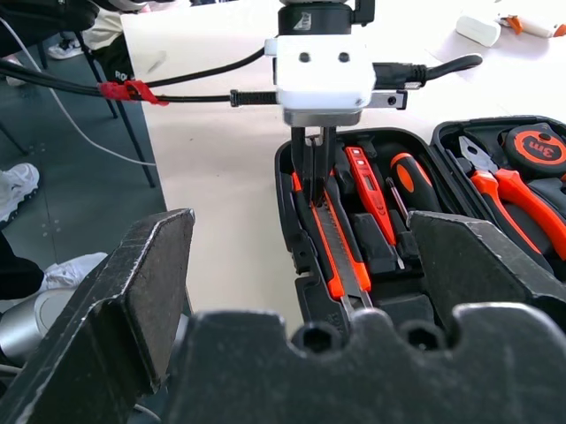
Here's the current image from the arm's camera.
[request] Which is the closer of the two, the point at [305, 247] or the point at [25, 195]?
[reply] The point at [305, 247].
[request] Would you say the knife located at [340, 247] or the point at [145, 402] is farther from the camera?
[reply] The knife located at [340, 247].
[request] Verify: the point at [331, 196] has smaller depth from the camera than the point at [356, 91].
[reply] No.
[request] Where along the depth axis is the point at [35, 331], counting from the camera?
[reply] 341 mm.
[request] Find the depth of the point at [266, 251].
[reply] 264 mm.
[request] The knife located at [340, 247] to the point at [305, 247], how far?
[reply] 25 mm.
